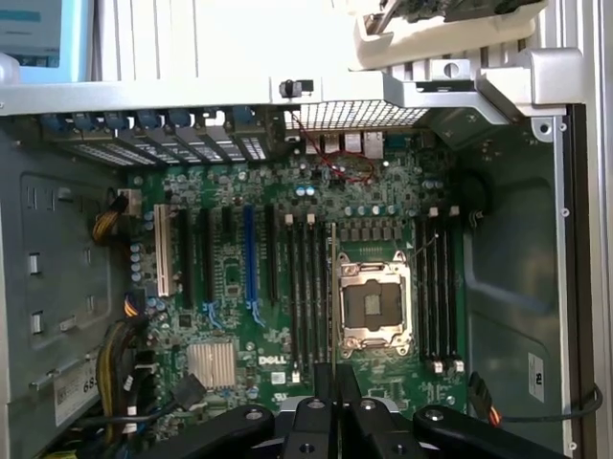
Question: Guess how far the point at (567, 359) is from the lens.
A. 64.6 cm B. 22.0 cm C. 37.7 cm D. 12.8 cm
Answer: B.

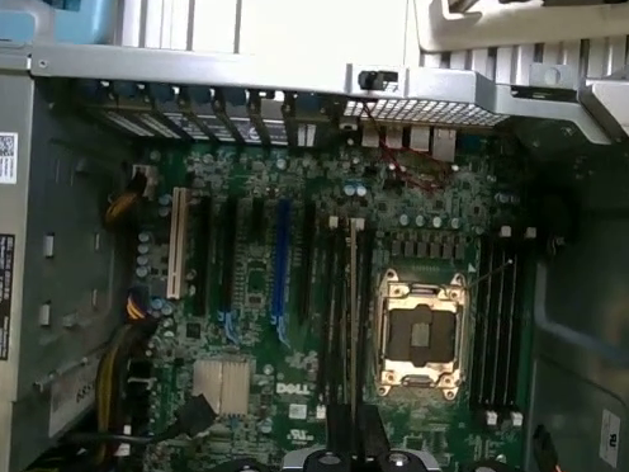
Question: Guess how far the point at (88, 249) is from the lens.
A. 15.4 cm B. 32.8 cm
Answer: B.

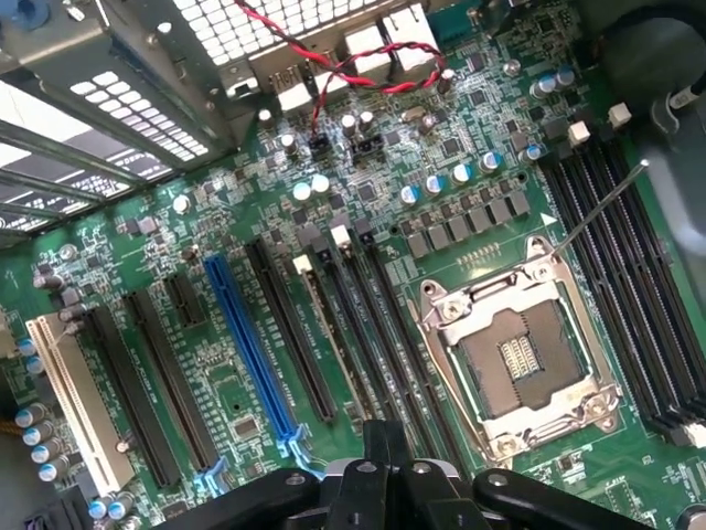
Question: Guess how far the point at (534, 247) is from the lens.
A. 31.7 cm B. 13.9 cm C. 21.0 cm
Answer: C.

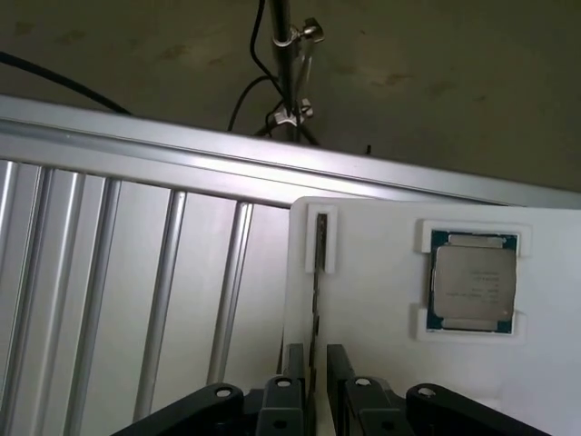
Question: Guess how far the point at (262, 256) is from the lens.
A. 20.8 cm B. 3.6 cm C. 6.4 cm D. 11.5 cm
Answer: A.

